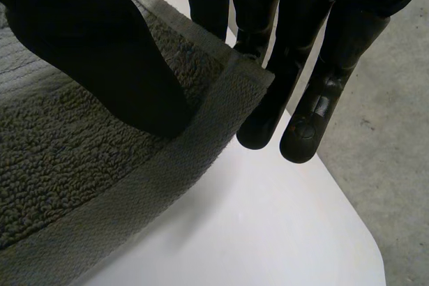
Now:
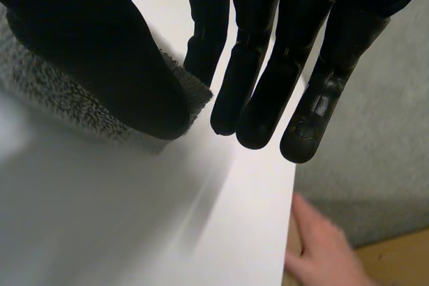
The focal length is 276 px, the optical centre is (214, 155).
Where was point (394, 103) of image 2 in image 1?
out of view
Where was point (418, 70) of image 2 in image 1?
out of view
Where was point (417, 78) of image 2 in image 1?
out of view
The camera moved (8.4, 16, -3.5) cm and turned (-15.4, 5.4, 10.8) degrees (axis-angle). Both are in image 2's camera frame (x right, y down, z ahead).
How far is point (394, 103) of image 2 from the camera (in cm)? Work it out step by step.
In image 1: out of view, so can't triangulate
Estimated depth ≈ 62.7 cm
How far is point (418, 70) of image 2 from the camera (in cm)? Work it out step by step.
In image 1: out of view, so can't triangulate
Estimated depth ≈ 57.3 cm
